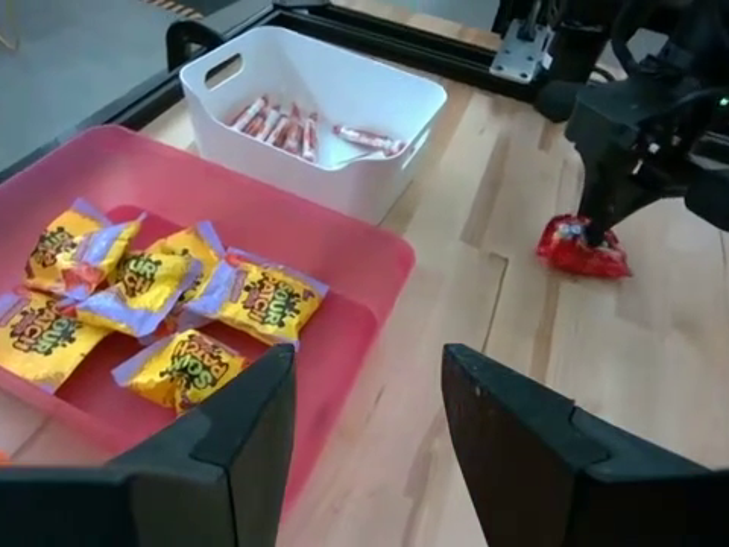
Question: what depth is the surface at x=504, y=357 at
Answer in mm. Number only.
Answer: 350

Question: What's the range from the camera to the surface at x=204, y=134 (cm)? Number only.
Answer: 39.9

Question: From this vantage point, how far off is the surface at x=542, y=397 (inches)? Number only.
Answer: 3.2

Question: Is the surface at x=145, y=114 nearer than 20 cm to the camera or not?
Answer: no

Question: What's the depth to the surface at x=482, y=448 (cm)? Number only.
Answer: 8.6

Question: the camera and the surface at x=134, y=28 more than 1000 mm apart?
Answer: yes

